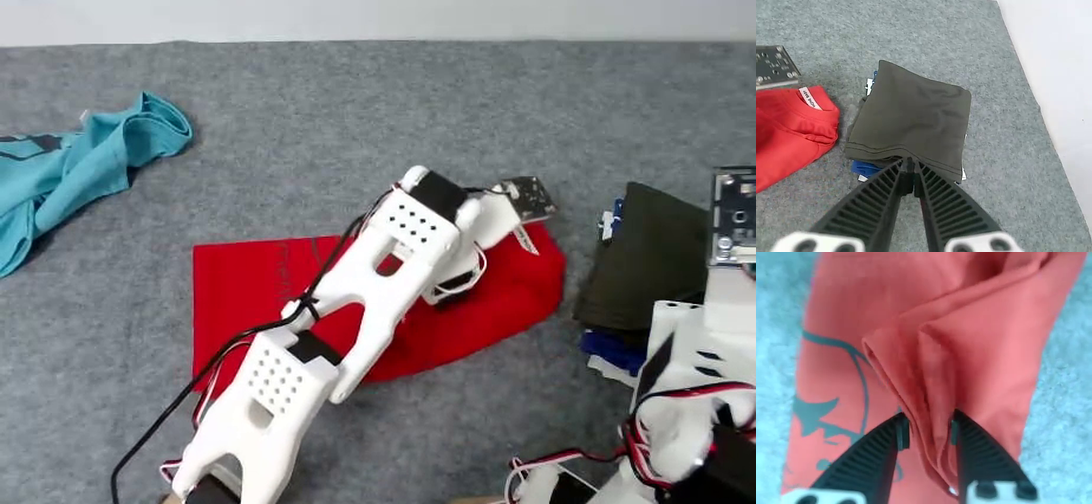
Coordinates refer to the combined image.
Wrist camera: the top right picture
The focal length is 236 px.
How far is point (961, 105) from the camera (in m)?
0.367
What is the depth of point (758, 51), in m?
0.200
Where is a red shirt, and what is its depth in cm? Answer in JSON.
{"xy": [788, 131], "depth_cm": 29.2}
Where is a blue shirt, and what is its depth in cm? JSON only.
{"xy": [864, 168], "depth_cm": 30.2}
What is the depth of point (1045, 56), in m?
0.508
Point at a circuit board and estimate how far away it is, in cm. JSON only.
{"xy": [774, 63], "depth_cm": 20.4}
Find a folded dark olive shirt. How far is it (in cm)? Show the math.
Pixel: (912, 118)
Edges: (860, 108), (966, 131)
Size in pixels = √((966 − 860)² + (131 − 108)²) = 108 px
Real size ≈ 15.6 cm
Distance from the camera = focal length × real size ÷ size in pixels = 236 × 15.6 ÷ 108 = 34.1 cm
